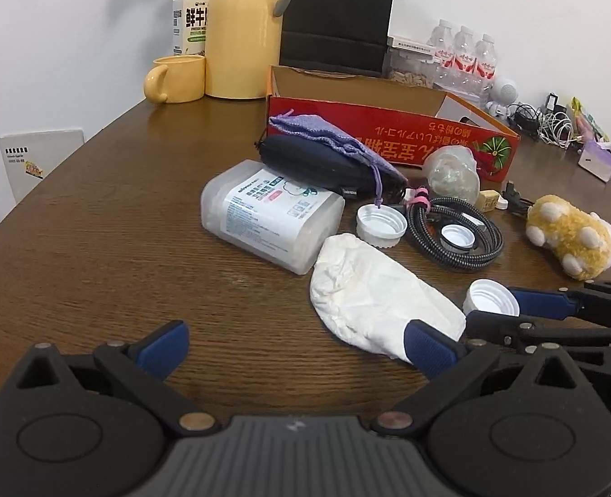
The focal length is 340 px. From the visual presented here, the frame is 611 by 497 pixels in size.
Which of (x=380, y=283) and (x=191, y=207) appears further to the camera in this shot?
(x=191, y=207)

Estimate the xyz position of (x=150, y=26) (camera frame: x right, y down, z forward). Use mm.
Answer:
(-387, -557, 650)

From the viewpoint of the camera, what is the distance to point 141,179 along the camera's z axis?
0.306 m

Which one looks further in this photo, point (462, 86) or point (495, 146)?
point (462, 86)

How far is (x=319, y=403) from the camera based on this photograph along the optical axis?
0.156 m

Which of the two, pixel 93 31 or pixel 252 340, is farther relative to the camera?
pixel 93 31

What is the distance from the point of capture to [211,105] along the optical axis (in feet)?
1.702

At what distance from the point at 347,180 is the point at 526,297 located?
15.3 centimetres

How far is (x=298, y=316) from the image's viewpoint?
19.8cm

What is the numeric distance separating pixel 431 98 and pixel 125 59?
757 millimetres

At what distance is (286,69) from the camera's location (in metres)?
0.495

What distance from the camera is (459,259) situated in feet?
0.774

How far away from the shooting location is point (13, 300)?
0.553 feet

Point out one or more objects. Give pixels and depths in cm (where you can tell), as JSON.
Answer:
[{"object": "water bottles", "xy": [464, 55]}, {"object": "clear plastic tub", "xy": [272, 213]}, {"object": "red cardboard box", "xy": [394, 136], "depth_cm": 35.3}, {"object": "milk carton", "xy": [191, 19], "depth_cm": 51.4}]

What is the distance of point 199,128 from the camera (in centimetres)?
42.5

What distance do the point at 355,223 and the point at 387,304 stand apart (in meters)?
0.099

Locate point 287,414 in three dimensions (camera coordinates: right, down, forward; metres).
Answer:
(-0.008, 0.080, 0.149)

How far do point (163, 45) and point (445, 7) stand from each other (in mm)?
714
